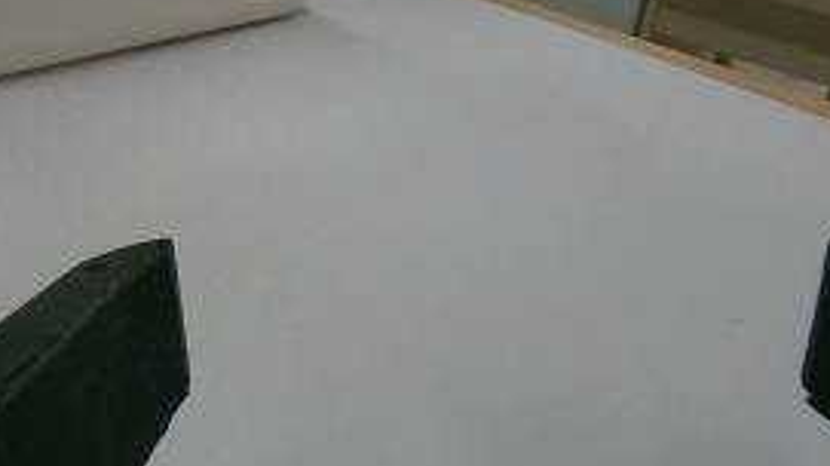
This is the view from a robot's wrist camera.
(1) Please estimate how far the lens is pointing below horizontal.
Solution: Around 35°
